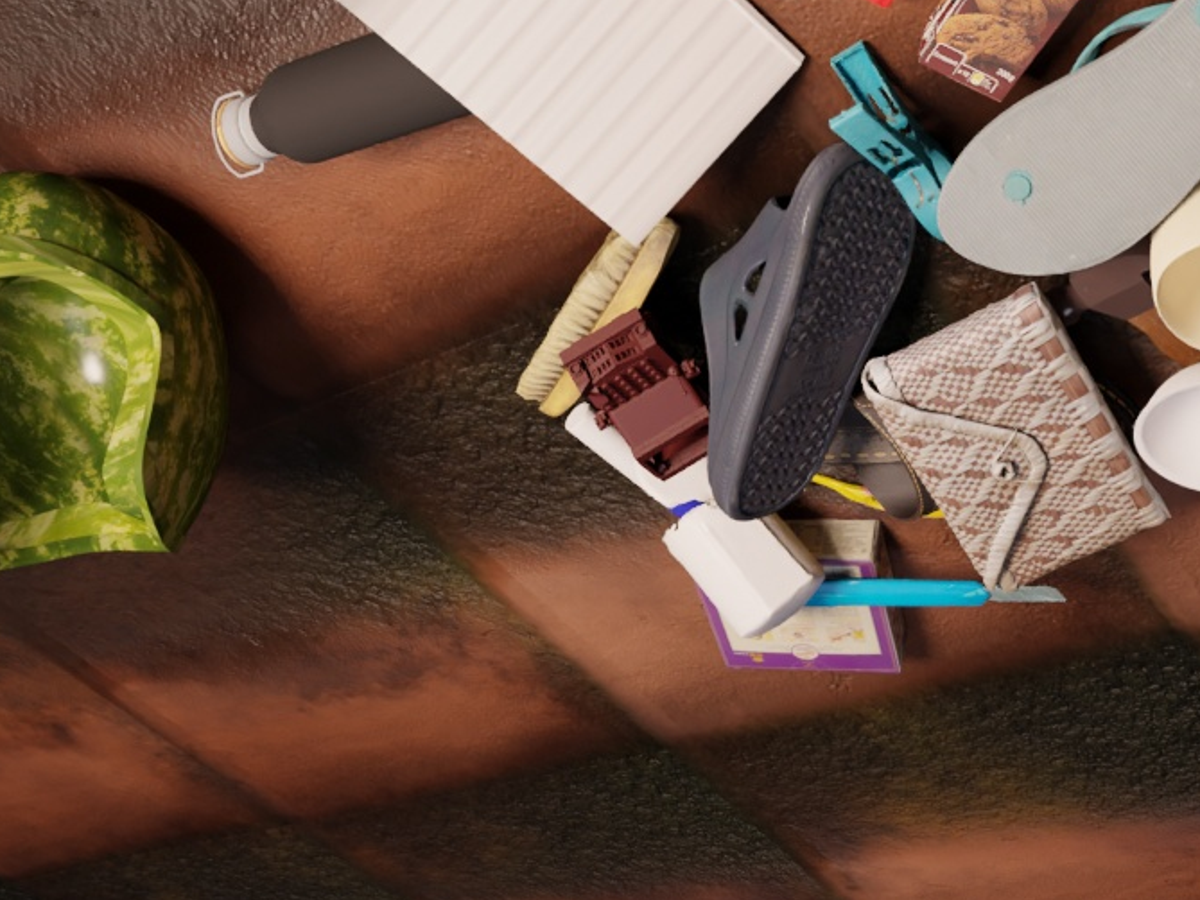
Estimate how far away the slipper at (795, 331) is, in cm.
100.4
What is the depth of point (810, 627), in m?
1.239
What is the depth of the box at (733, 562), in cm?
116.0
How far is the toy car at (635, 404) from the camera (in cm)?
105.1
